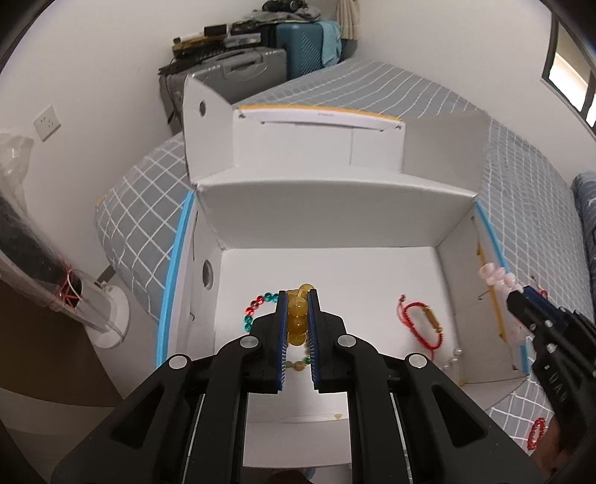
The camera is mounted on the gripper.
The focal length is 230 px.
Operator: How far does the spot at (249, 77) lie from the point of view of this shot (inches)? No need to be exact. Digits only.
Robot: 25
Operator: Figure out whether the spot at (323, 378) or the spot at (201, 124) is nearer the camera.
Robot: spot at (323, 378)
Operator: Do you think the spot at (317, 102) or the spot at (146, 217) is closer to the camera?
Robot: spot at (146, 217)
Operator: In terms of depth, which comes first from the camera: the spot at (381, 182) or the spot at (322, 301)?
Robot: spot at (381, 182)
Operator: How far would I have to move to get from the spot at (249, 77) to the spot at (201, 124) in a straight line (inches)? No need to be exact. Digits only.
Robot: 24
